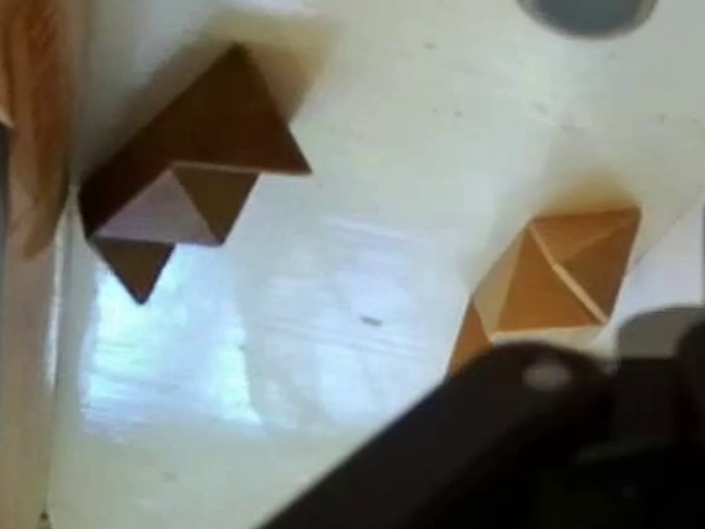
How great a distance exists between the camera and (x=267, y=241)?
0.305 metres

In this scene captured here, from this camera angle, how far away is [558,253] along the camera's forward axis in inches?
10.62

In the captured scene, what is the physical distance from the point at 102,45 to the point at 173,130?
0.068ft

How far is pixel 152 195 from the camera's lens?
260 millimetres

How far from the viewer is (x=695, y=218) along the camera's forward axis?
0.274 meters

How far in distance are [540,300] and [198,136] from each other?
0.262ft

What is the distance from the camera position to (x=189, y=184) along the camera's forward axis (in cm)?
25.8

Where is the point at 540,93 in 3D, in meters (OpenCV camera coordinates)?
(0.036, -0.033, 0.251)

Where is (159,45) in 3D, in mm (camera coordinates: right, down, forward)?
(-36, -42, 257)

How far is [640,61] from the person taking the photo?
0.240 m

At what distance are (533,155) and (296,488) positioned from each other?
0.167 metres

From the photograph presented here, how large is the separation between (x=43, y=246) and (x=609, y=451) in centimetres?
17.2

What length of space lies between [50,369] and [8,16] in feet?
0.550

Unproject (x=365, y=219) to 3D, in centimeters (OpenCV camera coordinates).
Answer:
(0.3, -1.0, 29.2)

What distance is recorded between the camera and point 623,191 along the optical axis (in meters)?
0.271

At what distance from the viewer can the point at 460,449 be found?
0.360 feet

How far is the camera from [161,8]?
0.249m
